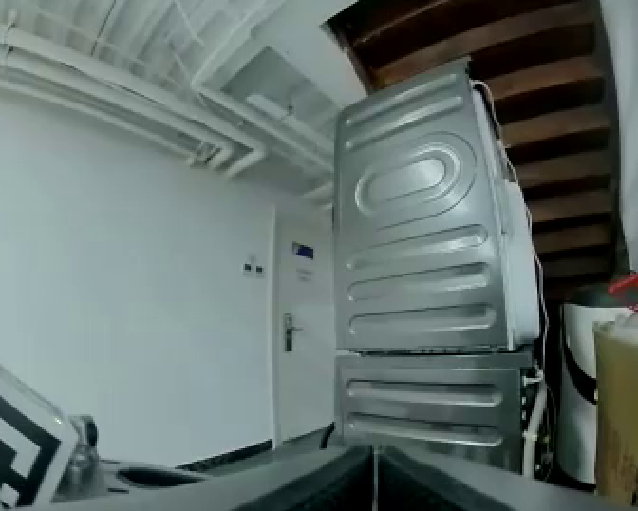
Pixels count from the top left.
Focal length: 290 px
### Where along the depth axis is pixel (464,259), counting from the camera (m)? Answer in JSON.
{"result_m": 0.599}

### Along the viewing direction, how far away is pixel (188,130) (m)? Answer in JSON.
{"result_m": 1.886}

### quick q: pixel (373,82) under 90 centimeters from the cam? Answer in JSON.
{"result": false}

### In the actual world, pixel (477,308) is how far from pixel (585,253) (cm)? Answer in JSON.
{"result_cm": 193.0}

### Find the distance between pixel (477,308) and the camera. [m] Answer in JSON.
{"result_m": 0.552}

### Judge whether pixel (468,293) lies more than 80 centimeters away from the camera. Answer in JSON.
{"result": false}

